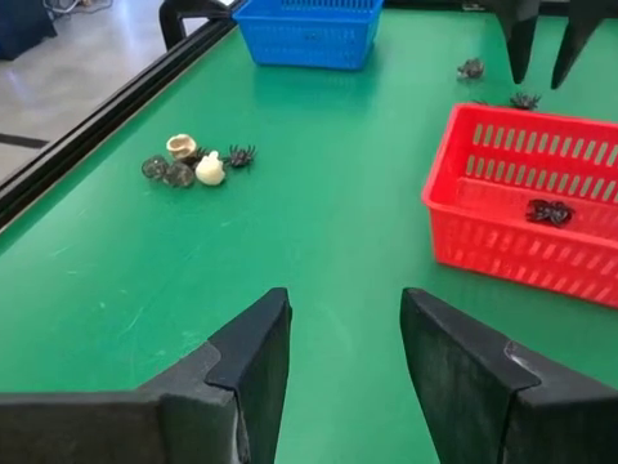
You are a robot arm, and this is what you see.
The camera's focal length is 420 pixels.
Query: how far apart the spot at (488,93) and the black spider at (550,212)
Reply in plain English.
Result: Somewhere around 171mm.
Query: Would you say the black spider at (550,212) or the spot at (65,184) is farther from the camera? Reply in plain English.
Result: That's the spot at (65,184).
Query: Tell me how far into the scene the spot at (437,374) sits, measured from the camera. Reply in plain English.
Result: The depth is 83mm.
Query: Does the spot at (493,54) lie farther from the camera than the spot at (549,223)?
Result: yes
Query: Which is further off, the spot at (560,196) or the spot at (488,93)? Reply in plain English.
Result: The spot at (488,93) sits farther back.
